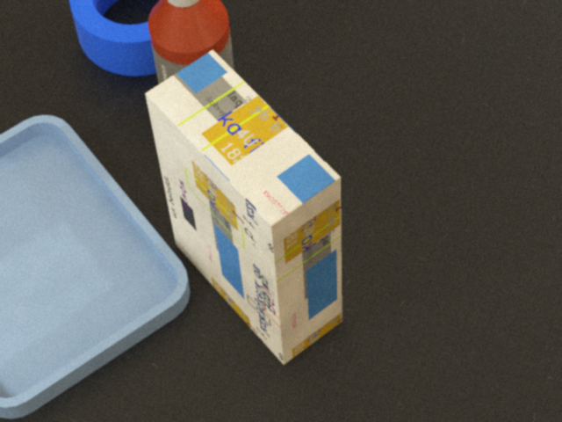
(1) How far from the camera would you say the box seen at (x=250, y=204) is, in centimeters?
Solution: 97cm
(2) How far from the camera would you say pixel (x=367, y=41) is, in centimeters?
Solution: 131cm
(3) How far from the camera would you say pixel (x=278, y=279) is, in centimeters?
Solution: 103cm
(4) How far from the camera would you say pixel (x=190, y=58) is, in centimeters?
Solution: 118cm
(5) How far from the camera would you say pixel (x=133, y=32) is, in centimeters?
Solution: 127cm
